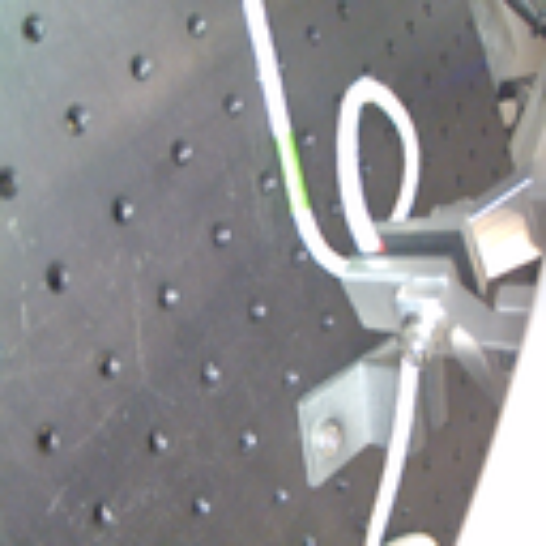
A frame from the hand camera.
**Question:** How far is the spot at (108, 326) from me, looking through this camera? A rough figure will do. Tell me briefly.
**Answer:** That's 12 cm.

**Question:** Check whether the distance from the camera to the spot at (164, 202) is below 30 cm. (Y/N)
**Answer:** Y

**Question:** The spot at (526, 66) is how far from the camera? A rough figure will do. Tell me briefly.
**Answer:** The spot at (526, 66) sits about 72 cm away.

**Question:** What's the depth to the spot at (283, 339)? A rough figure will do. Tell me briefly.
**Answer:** Somewhere near 16 cm.

